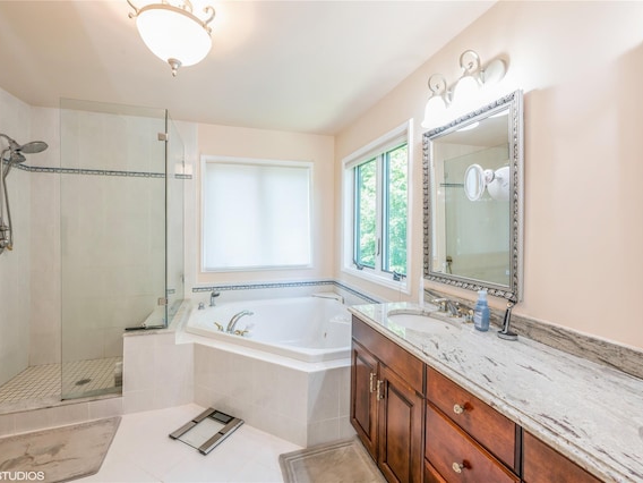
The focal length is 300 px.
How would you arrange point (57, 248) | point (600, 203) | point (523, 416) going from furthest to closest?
point (57, 248)
point (600, 203)
point (523, 416)

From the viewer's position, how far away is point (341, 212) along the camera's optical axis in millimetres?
3114

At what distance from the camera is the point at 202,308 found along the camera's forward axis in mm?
2728

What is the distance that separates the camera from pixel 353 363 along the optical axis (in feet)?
5.61

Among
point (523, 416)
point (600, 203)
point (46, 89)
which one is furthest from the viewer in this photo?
point (46, 89)

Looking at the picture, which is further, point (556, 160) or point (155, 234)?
point (155, 234)

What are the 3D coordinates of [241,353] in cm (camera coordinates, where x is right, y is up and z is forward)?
(-53, -74, 196)

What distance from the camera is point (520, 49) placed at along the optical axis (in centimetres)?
130

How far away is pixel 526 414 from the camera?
0.71 metres

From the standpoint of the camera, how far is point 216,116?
2.72 meters

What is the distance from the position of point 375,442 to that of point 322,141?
2.78 metres

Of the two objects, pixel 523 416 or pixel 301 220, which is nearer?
pixel 523 416

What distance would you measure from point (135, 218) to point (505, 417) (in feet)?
9.06

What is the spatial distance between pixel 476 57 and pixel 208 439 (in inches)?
101

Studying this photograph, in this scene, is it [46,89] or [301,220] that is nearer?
[46,89]

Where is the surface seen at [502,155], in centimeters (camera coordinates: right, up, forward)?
(82, 39, 136)

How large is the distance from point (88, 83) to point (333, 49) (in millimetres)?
1775

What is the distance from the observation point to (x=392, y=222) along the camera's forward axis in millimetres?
2468

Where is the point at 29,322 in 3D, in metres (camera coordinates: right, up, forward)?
(-2.52, -0.70, 2.51)

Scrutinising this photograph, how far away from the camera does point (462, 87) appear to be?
1476 millimetres

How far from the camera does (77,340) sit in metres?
2.30

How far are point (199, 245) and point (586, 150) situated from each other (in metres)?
2.87

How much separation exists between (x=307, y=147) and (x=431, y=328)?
92.7 inches
